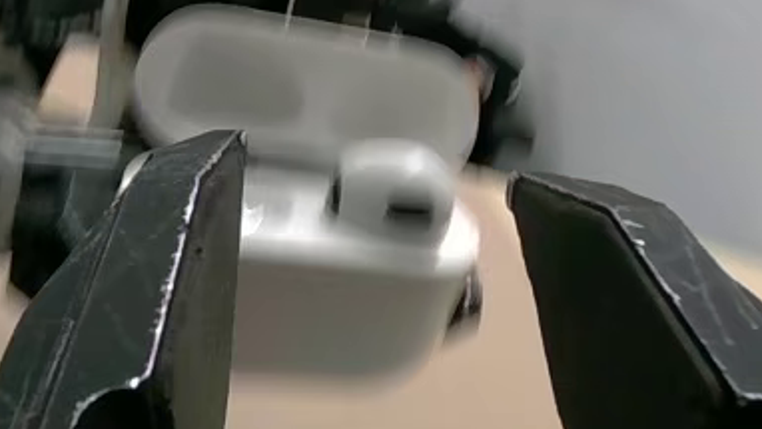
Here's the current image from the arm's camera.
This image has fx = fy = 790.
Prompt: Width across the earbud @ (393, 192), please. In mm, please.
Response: 20 millimetres

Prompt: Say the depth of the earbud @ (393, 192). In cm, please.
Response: 12.7 centimetres

